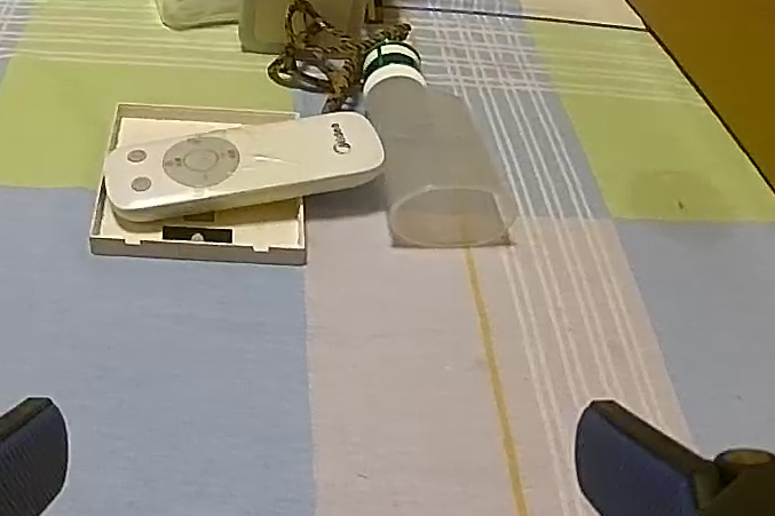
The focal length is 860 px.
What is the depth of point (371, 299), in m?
0.339
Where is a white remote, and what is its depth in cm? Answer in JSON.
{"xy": [330, 152], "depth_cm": 36.3}
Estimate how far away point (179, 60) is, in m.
0.441
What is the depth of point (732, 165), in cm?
43.4
